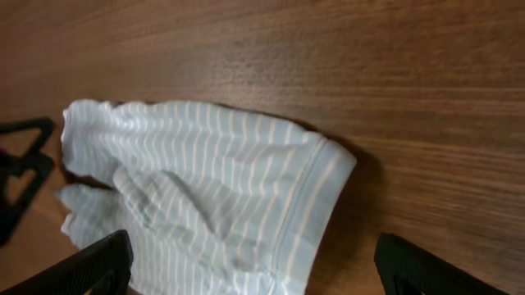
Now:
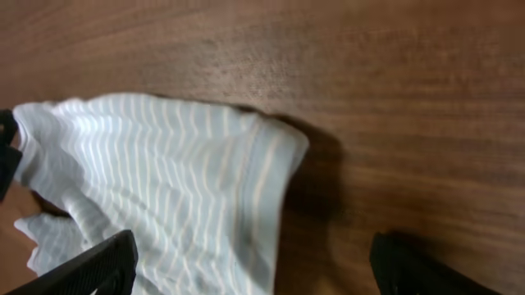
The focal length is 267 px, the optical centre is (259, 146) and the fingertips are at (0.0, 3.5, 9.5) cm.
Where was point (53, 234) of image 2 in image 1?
[90, 203]
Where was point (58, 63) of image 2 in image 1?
[102, 59]
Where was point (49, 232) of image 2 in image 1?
[87, 201]
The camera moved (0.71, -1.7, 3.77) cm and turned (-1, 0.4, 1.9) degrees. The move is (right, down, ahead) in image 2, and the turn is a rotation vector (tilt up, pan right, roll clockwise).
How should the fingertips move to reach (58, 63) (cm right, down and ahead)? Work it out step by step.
In image 1: (102, 59)
Lens distortion: small
With the camera's turn undone = (102, 59) rotated by (1, -0.4, -1.9) degrees = (96, 59)
Shift in x = 96 − 58 = 38 px
Pixels from centre = 96 − 259 = -163 px
Depth = (focal length × move right − pixels from centre × move ahead) ÷ shift = (267 × 0.71 − (-163) × 3.77) ÷ 38 = (189.57 − (-614.51)) ÷ 38 = 804.08 ÷ 38 = 21.2 cm
Right of the camera ≈ -16.2 cm
Down from the camera ≈ -6.7 cm
From the fingertips = (right, down, depth) − fingertips = (-16.2, -6.7, 21.2) − (0.0, 3.5, 9.5) = (-16.2, -10.2, 11.7) cm
If I closed now, would that point be between the fingertips? no
